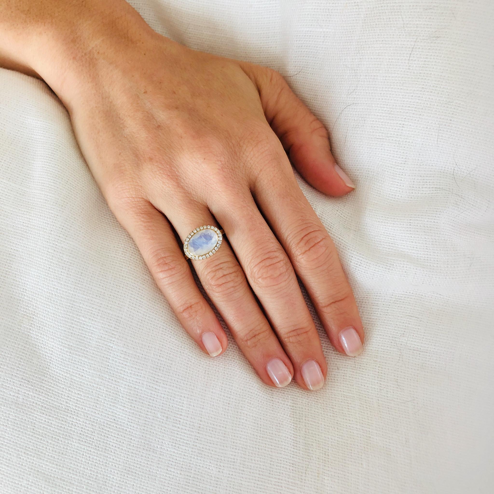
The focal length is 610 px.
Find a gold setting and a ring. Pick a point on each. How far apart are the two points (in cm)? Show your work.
Gold setting: pixel (210, 252), depth: about 23.1 cm
Ring: pixel (203, 242), depth: about 23.0 cm
Difference across the image: about 0.5 cm
Depth difference = 23.1 - 23.0 = 0.1 cm
Distance = sqrt(difference across the image^2 + depth difference^2) = sqrt(0.5^2 + 0.1^2) = 0.5 cm
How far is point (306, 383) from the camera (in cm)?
22.3
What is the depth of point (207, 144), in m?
0.241
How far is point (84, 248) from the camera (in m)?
0.223
